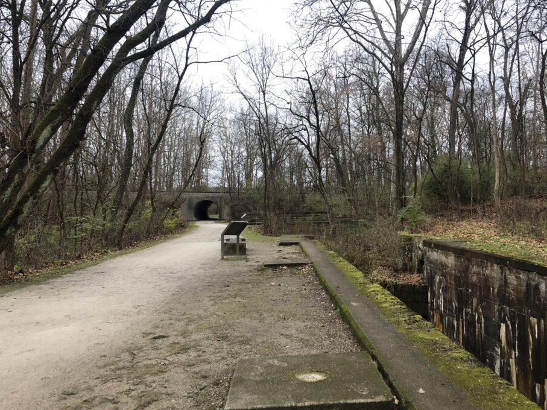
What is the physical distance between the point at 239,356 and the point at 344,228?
12.5m

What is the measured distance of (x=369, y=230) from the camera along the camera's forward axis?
39.6ft

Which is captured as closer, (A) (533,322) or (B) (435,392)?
(B) (435,392)

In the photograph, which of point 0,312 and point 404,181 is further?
point 404,181

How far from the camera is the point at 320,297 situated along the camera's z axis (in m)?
5.80

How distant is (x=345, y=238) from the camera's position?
506 inches

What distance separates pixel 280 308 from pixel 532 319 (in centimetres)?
350

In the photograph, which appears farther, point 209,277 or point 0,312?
point 209,277

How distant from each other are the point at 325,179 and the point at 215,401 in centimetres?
2133

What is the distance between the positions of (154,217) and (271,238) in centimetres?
710

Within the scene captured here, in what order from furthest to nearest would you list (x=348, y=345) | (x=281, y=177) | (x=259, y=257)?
(x=281, y=177) → (x=259, y=257) → (x=348, y=345)

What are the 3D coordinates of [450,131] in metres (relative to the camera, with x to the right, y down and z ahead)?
(9.61, -3.97, 18.40)

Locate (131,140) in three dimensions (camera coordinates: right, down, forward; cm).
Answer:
(-579, -262, 1434)

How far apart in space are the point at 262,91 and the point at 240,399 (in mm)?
21306

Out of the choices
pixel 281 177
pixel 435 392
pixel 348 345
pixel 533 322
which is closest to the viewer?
pixel 435 392

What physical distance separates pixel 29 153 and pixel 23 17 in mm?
3246

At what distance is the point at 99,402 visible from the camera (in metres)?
2.74

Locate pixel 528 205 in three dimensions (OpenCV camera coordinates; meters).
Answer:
(9.99, 0.01, 13.23)

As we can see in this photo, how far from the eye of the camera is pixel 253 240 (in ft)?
51.9

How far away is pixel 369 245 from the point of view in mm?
11357

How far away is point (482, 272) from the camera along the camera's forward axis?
5988 millimetres

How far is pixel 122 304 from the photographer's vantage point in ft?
18.4

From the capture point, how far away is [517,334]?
490 centimetres
